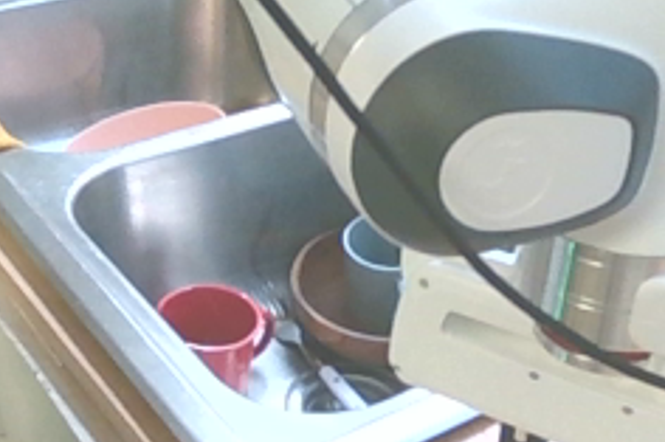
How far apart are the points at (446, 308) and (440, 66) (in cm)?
18.4
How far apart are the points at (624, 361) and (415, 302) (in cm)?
10.6
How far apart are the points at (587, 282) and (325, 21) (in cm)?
14.6
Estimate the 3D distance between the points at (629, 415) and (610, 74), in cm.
18.0
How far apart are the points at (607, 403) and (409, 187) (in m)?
0.178
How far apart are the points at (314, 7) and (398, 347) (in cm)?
19.0
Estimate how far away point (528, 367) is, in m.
0.514
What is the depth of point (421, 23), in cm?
37.3
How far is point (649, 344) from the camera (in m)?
0.448
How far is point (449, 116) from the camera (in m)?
0.362
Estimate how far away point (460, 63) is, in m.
0.362
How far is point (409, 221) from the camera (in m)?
0.387
